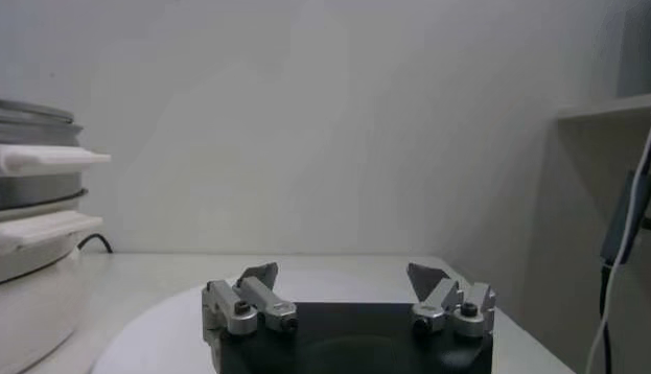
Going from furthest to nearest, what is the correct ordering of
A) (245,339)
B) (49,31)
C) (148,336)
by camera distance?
1. (49,31)
2. (148,336)
3. (245,339)

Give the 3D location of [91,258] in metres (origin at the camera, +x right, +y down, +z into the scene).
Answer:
(-0.422, 0.129, 0.613)

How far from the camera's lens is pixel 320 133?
63.4cm

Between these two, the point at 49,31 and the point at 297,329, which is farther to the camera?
the point at 49,31

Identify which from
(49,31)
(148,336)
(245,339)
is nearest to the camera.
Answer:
(245,339)

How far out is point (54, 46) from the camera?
60.8cm

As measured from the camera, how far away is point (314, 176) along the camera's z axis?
0.64 meters

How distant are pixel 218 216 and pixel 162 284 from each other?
17.1cm

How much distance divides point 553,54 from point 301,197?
21.23 inches

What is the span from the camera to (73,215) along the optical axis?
320 millimetres

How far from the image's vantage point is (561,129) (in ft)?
2.11

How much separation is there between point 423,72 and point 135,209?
59.4 cm

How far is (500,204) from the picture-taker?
0.66 m

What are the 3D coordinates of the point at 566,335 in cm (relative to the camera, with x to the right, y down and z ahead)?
(49.5, 30.5, 69.0)

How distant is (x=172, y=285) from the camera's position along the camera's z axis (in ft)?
1.65

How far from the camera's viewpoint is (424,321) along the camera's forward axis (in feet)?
0.46

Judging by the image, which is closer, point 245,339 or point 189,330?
point 245,339

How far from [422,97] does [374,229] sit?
262mm

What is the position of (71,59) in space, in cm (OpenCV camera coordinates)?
(-45.4, -22.9, 61.1)

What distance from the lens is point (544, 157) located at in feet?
2.13

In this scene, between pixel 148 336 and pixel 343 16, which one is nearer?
pixel 148 336

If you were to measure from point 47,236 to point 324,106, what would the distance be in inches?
18.11

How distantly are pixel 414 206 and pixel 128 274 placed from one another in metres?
0.51
